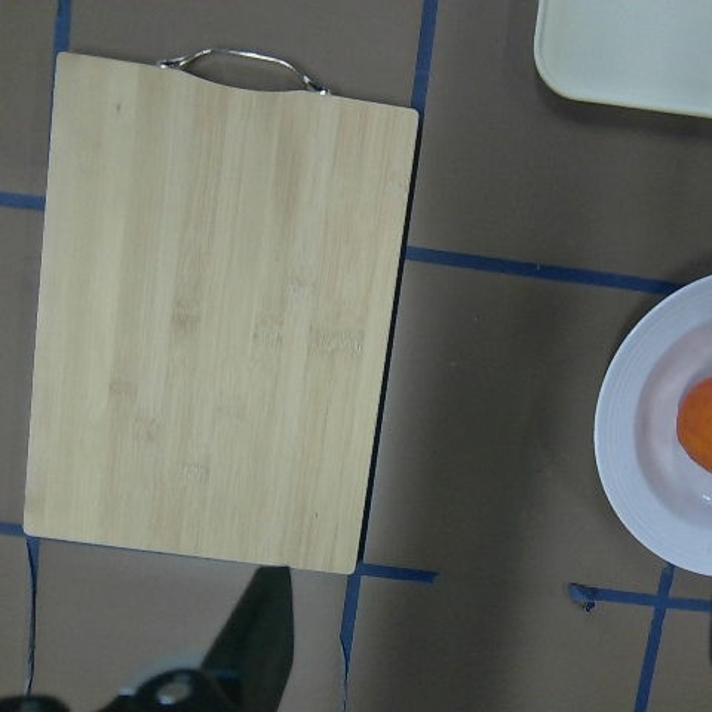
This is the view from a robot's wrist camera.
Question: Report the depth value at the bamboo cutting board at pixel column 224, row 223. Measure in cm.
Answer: about 47.5 cm

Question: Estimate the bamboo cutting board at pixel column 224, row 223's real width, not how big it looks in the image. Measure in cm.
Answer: about 24.3 cm

